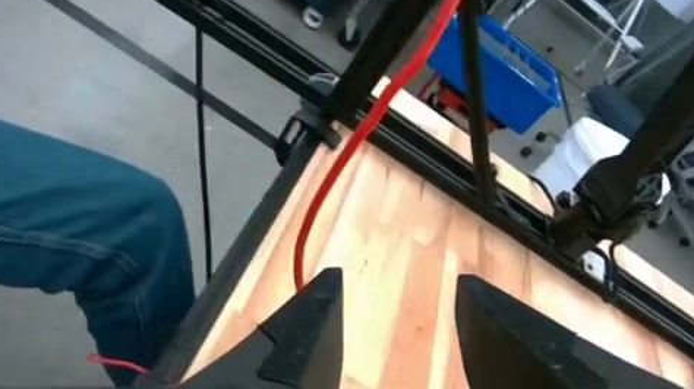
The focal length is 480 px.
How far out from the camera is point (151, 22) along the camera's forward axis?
5.813 ft

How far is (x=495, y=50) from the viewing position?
6.233 feet

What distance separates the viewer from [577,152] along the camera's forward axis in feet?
5.526

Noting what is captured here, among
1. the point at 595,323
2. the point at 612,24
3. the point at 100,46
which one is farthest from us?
the point at 612,24

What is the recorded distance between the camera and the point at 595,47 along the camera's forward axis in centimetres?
437.6

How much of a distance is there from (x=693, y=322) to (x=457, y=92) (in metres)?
1.503

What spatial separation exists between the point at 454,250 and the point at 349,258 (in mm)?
154

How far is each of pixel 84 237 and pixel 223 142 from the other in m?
1.096

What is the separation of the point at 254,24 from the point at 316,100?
0.436ft

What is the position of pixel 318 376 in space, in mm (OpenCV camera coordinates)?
(-4, 27, 70)

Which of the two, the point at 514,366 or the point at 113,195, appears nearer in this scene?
the point at 514,366

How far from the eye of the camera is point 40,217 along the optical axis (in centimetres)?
48.3

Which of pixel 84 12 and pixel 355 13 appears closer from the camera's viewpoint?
pixel 84 12

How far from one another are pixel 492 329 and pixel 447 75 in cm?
200.1

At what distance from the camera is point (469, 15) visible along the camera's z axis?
481 millimetres

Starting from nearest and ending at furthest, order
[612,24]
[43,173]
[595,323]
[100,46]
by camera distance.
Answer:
1. [43,173]
2. [595,323]
3. [100,46]
4. [612,24]

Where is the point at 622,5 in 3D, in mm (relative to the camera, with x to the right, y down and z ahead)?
(2467, -1694, 4201)

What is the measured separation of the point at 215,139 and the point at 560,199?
1160 mm

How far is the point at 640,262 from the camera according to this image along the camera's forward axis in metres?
0.793

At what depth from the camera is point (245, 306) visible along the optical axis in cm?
36.1

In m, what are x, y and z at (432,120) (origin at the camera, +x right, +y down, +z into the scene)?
(0.130, -0.112, 0.722)

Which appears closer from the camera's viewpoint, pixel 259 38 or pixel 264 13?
pixel 259 38

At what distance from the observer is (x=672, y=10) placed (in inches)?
156.71
